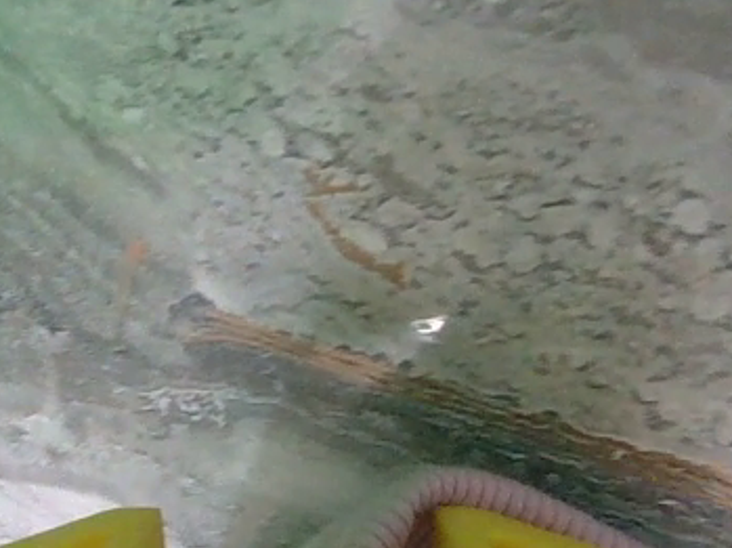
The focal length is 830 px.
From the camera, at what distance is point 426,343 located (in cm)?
9.5

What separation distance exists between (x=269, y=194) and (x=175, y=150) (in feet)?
0.040

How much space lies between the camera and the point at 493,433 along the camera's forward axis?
99 mm

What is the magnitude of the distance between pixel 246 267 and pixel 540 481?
4.3 centimetres

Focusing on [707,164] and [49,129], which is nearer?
[707,164]

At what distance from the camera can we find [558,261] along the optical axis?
3.33 inches

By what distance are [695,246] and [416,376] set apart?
0.112 feet

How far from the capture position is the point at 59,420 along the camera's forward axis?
126 millimetres

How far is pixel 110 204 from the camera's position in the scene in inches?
3.94

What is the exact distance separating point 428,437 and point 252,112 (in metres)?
0.045

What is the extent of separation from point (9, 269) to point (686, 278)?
0.087 m

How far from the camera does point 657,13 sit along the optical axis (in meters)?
0.070

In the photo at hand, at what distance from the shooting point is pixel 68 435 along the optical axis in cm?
12.7

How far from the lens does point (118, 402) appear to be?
4.67 inches

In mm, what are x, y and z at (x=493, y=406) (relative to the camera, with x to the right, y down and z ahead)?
(14, 15, 97)

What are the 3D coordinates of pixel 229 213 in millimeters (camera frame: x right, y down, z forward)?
(-16, -7, 95)

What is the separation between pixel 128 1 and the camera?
85mm

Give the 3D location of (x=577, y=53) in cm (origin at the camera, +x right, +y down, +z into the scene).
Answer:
(1.8, -1.9, 7.4)

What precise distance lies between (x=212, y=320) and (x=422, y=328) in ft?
0.091
